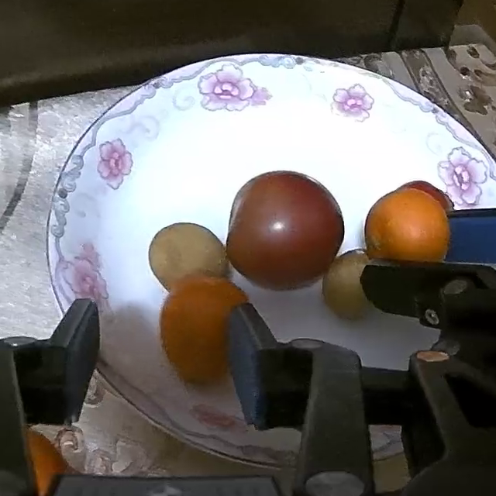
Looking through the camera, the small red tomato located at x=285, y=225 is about 19 centimetres away.
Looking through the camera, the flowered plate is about 25 centimetres away.
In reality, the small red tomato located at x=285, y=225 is 4 centimetres wide.
